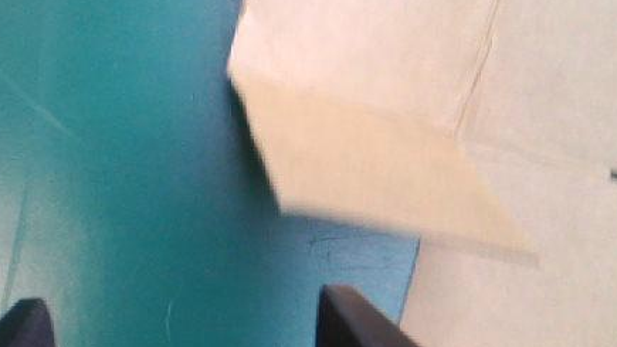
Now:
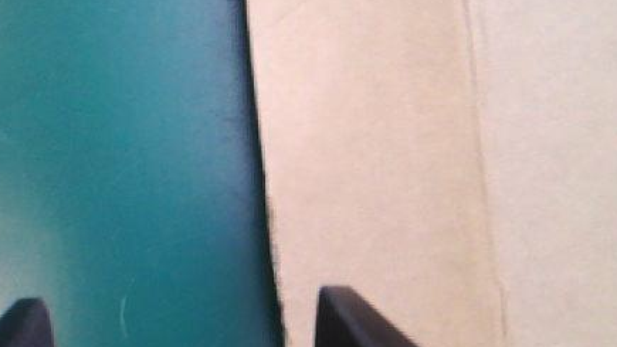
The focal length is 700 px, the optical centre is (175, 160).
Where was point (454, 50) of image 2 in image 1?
[540, 79]
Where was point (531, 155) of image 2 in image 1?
[609, 197]
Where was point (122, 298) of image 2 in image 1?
[166, 300]
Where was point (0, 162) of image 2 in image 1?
[55, 150]
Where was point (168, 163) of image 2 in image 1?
[225, 168]
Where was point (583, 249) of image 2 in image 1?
out of view
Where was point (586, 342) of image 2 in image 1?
out of view
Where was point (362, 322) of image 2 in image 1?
on the gripper
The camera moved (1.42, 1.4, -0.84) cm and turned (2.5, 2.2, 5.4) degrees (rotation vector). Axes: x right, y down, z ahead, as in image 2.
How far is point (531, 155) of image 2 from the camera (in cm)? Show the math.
Same point in image 1: (609, 197)
Lens distortion: too large to triangulate
Estimated depth ≈ 29.8 cm
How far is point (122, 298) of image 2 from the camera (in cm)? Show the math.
Same point in image 1: (166, 300)
Lens distortion: small
Corrected for the turn = (166, 300) rotated by (-2.5, -2.2, -5.4) degrees = (154, 334)
Disparity in y = 334 − 298 = 36 px
Pixels from centre = 334 − 160 = 174 px
Depth = (focal length × move down − pixels from centre × move ahead) ÷ disparity = (700 × 1.4 − 174 × (-0.84)) ÷ 36 = (980 − (-146.16)) ÷ 36 = 1126.16 ÷ 36 = 31.3 cm
